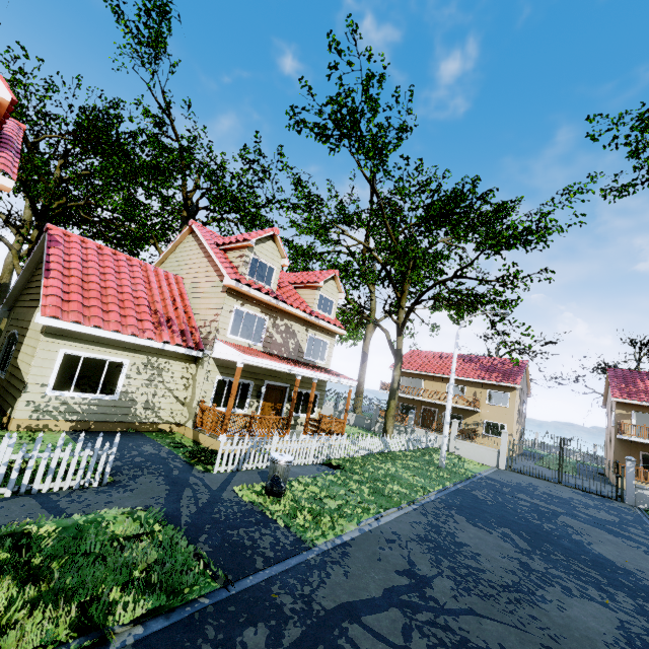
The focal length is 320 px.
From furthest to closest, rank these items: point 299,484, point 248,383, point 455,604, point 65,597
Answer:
point 248,383
point 299,484
point 455,604
point 65,597

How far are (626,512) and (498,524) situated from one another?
1115 centimetres

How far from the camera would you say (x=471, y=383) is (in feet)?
111

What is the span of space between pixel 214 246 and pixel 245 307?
3174mm

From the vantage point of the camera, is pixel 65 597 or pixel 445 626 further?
pixel 445 626

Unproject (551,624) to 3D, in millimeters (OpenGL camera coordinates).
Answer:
(3828, -5061, -5480)

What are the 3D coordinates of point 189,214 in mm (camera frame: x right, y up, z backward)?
(-12450, 10119, -29844)

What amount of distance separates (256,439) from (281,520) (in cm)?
359

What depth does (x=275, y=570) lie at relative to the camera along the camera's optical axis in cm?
552

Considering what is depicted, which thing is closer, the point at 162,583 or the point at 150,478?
the point at 162,583

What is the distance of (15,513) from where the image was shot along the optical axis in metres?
5.40

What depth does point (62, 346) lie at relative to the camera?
9883 mm

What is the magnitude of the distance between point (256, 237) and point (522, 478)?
20740mm

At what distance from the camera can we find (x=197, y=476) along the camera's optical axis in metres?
8.80

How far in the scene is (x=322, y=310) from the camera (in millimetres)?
18484

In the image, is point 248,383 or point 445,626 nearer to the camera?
point 445,626

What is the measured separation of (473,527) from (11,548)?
33.9ft

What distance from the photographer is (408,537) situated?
25.7ft

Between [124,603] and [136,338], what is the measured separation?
8655 millimetres

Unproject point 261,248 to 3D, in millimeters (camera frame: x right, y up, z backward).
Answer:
(-2864, 3414, -14664)

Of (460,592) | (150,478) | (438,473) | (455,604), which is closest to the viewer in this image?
(455,604)

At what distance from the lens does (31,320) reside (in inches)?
420

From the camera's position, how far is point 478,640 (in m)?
4.73
